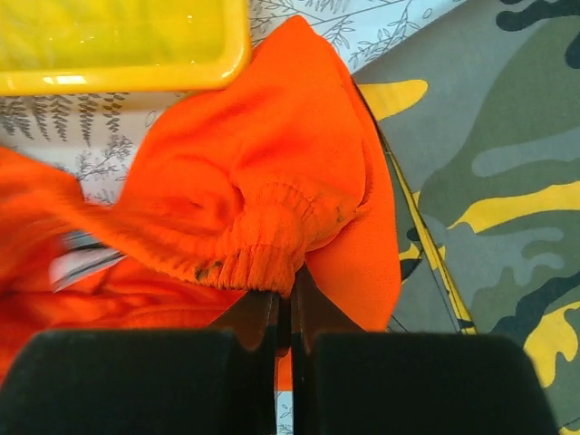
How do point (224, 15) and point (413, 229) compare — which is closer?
point (224, 15)

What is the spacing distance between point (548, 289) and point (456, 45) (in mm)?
152

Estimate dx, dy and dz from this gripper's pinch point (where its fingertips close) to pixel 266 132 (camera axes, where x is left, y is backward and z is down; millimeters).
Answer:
(10, -19, -61)

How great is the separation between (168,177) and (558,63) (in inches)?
8.29

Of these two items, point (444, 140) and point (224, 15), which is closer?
point (224, 15)

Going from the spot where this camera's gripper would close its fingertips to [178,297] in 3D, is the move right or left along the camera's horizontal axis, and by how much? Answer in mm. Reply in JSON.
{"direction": "left", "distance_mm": 60}

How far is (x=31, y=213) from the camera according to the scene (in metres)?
0.21

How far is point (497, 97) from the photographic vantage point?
18.8 centimetres

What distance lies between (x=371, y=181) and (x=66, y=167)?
221mm

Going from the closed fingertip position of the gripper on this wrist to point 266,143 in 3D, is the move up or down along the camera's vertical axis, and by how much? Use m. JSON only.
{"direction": "up", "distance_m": 0.056}

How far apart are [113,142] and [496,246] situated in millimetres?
259

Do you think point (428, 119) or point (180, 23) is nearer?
point (428, 119)

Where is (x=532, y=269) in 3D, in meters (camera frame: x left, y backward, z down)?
(-0.144, -0.210, 0.029)

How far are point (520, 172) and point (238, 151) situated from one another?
0.16 metres

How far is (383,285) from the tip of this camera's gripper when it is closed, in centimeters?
5.0

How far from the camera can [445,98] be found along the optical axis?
190 millimetres

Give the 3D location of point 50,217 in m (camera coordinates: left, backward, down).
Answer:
(0.144, -0.212, -0.003)

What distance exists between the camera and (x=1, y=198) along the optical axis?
0.22 m

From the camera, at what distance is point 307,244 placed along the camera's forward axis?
13.3cm

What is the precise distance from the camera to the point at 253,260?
115mm

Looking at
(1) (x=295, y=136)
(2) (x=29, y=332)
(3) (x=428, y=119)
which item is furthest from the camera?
(2) (x=29, y=332)

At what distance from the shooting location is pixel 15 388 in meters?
0.03

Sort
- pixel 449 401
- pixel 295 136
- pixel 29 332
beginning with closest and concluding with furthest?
1. pixel 449 401
2. pixel 295 136
3. pixel 29 332

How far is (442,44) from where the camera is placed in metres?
0.19

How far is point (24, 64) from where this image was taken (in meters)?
0.24

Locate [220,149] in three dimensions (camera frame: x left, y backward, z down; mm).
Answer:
(36, -181, -37)

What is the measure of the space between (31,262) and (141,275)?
77 mm
